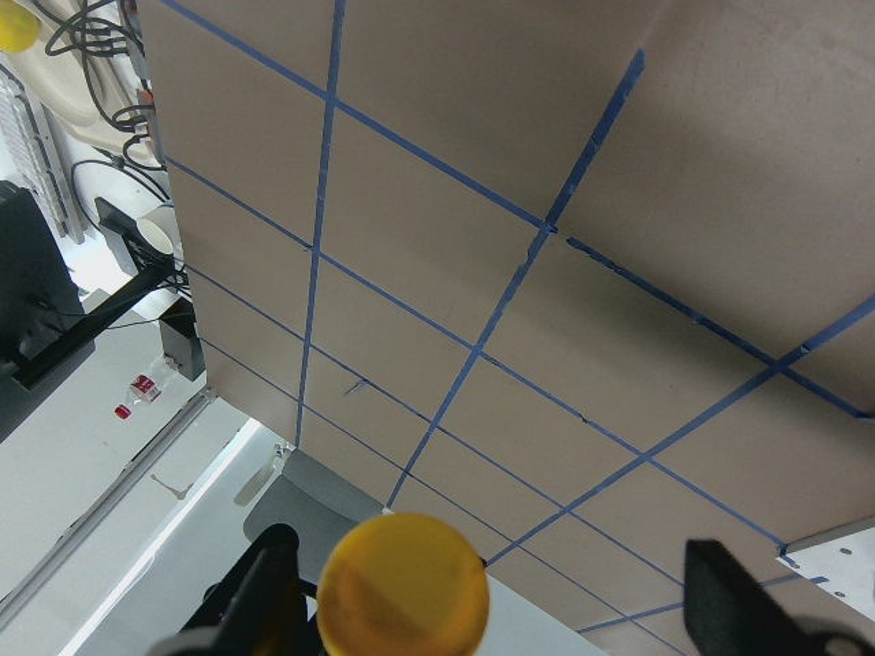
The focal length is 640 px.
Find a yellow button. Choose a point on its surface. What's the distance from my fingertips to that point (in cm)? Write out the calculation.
Where the fingertips would meet: pixel (487, 558), depth ≈ 16.0 cm
Yellow button: pixel (402, 586), depth ≈ 14.1 cm
Ahead = object depth - fingertip depth = 14.1 - 16.0 = -1.9 cm
Right of the fingertips ≈ -2.0 cm
Down from the fingertips ≈ -0.1 cm
Straight-line distance = √(ahead² + right² + down²) = √((-1.9)² + (-2.0)² + (-0.1)²) = 2.8 cm
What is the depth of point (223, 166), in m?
0.755
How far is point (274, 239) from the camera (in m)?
0.816
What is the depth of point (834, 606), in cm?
77.7
